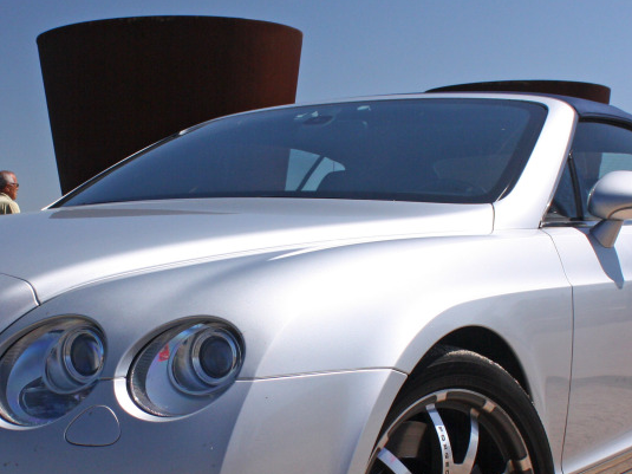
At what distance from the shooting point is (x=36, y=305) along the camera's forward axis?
2017mm

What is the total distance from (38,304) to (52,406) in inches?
8.4

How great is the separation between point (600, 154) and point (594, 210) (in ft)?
1.96

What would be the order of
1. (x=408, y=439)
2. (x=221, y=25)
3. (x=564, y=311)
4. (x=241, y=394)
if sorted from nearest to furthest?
(x=241, y=394), (x=408, y=439), (x=564, y=311), (x=221, y=25)

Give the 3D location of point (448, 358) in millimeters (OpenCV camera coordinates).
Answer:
(280, 261, 2334)

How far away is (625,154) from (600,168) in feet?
1.15

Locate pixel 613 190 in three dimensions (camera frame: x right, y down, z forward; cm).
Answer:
(83, -12, 314)

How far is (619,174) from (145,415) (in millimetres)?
1833

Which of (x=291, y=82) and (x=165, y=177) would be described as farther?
(x=291, y=82)

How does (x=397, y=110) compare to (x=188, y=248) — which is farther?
(x=397, y=110)

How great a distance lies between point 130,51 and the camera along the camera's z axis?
341 inches

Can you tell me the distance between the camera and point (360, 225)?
2649 millimetres

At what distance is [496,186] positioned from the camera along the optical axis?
119 inches

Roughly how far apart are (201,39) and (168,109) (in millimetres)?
606

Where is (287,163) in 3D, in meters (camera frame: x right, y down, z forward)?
(-0.09, -0.23, 3.40)

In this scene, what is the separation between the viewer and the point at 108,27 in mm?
8671

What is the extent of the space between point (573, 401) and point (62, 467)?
151cm

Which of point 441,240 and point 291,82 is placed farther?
point 291,82

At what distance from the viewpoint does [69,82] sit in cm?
887

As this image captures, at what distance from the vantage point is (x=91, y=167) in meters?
8.90

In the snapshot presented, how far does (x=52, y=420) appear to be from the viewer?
1.88 metres

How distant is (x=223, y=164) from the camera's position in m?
3.51

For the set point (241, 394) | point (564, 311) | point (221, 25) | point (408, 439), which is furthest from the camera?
point (221, 25)
